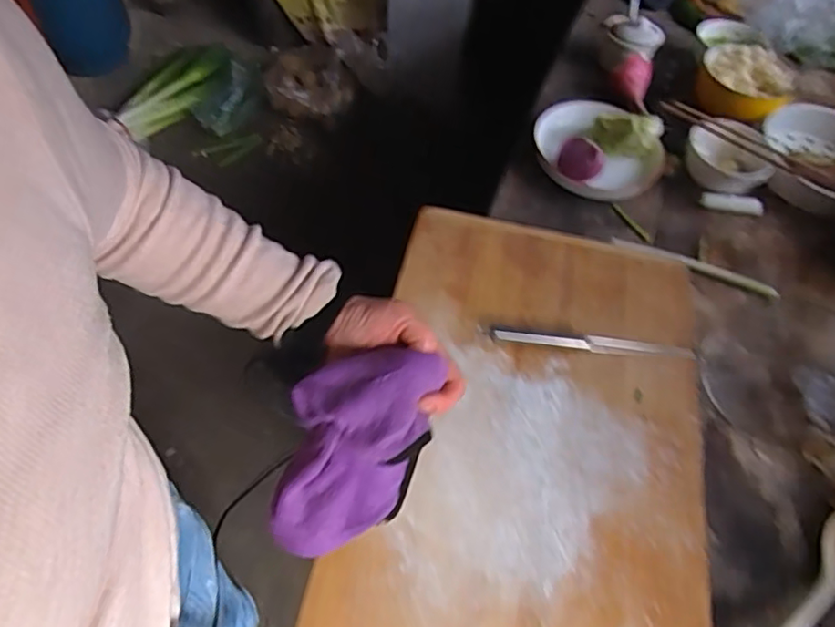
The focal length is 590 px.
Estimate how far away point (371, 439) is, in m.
0.415
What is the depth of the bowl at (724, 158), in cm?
93.2
